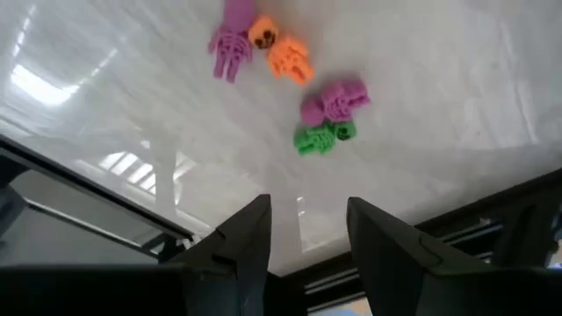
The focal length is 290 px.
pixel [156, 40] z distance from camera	5.2 in
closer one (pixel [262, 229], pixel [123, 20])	Pixel [262, 229]
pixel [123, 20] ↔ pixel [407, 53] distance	5.2 in
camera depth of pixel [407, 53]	5.4 in
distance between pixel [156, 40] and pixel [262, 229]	4.1 in
